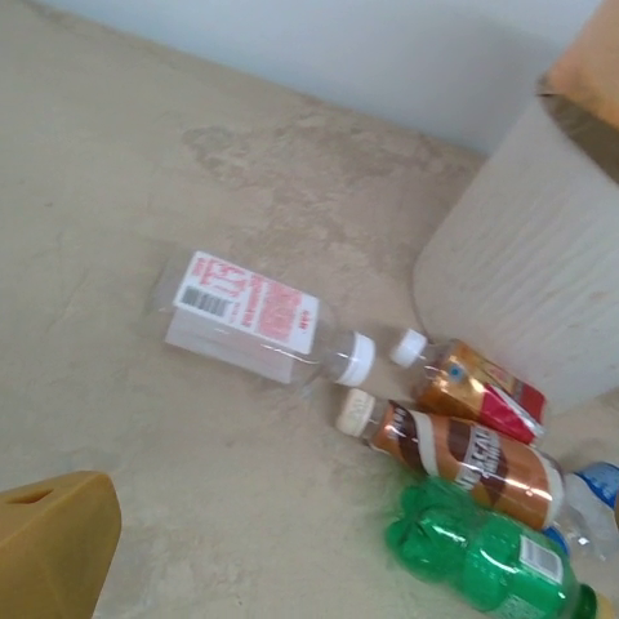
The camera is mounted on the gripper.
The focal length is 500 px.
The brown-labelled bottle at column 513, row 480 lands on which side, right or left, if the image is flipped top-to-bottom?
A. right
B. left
A
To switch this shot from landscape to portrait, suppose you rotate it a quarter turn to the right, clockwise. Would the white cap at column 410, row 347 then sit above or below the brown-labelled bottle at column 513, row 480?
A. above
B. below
A
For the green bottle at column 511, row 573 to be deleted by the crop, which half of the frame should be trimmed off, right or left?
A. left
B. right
B
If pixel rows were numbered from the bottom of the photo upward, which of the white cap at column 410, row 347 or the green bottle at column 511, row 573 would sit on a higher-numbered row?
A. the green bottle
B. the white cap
B
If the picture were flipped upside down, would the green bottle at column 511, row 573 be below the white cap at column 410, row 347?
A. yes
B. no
B
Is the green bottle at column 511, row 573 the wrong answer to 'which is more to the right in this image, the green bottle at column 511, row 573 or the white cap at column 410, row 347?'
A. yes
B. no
B
